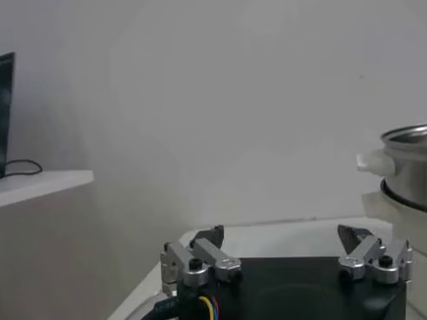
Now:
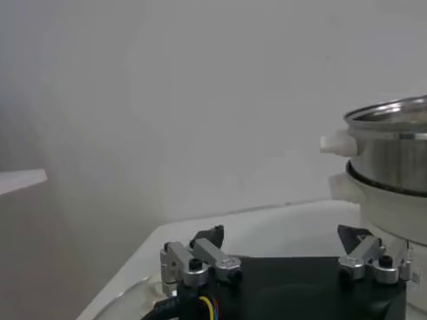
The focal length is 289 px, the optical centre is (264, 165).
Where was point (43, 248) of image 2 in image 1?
[78, 245]
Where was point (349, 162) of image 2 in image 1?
[384, 181]
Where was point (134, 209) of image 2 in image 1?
[165, 214]
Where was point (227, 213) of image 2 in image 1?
[255, 223]
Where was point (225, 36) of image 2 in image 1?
[263, 53]
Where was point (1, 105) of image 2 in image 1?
[55, 109]
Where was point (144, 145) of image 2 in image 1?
[179, 153]
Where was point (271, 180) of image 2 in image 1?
[299, 194]
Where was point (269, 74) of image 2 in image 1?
[304, 91]
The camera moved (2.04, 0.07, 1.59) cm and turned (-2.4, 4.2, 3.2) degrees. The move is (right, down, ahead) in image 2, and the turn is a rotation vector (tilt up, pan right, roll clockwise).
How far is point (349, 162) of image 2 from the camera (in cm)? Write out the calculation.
Same point in image 1: (384, 181)
Lens distortion: small
With the camera's turn undone = (384, 181) rotated by (2.4, -4.2, -3.2) degrees = (360, 163)
Parallax in x = 360 - 349 = 11 px
Pixels from centre = 360 - 264 = 96 px
Depth = (focal length * move right - pixels from centre * move ahead) / parallax = (289 * 2.04 - 96 * 1.59) / 11 = (589.56 - 152.64) / 11 = 436.92 / 11 = 39.7 cm
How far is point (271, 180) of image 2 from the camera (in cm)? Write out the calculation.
Same point in image 1: (299, 194)
Lens distortion: small
With the camera's turn undone = (299, 194) rotated by (2.4, -4.2, -3.2) degrees = (279, 180)
Parallax in x = 279 - 271 = 8 px, too small to triangulate
Depth by eye: about 69.8 cm
